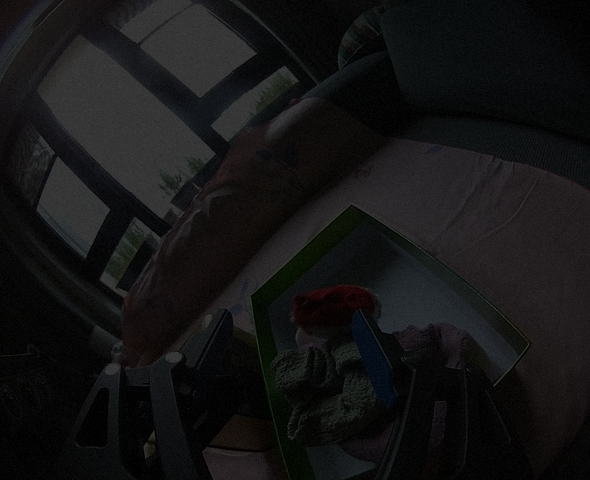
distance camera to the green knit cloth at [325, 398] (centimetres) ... 13.6
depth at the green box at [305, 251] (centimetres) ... 31.5
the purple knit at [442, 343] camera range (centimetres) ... 11.8
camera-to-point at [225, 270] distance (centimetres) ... 60.7
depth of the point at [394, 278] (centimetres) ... 26.2
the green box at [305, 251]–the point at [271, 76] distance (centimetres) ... 128.1
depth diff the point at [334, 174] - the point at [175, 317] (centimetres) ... -10.7
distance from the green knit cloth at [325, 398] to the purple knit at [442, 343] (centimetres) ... 8.9
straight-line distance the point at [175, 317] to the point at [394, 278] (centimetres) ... 67.4
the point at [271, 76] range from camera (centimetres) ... 104.5
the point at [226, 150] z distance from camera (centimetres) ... 113.6
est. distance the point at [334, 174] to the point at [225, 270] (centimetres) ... 38.8
